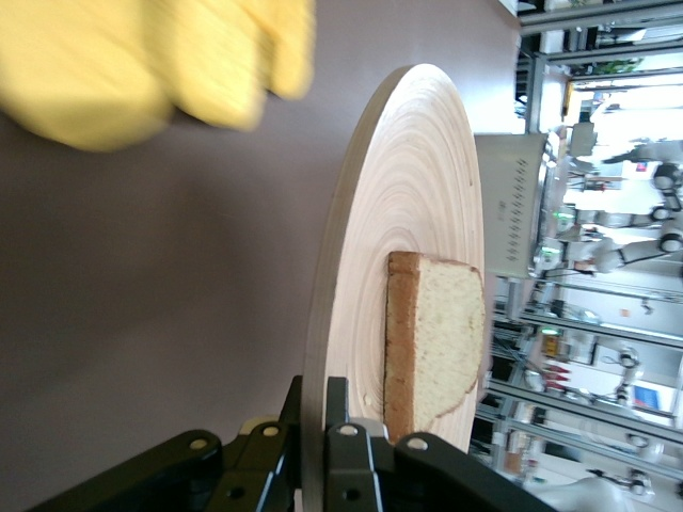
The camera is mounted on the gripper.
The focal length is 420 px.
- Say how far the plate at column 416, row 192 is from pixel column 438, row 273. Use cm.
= 5.4
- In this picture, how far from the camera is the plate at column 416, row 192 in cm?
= 26.0
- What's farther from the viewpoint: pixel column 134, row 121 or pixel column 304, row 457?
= pixel column 134, row 121
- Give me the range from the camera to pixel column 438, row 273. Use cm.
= 26.7
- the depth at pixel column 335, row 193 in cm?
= 14.5
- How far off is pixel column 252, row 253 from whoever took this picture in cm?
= 35.8
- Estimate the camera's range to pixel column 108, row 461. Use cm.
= 26.7
